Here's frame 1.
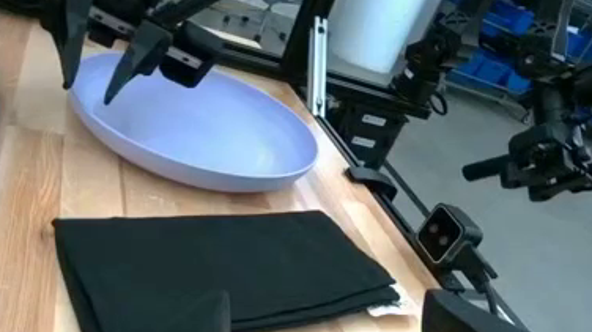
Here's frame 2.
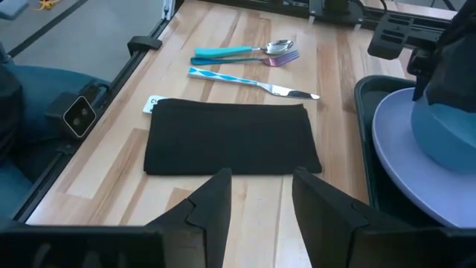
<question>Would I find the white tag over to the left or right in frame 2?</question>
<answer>left</answer>
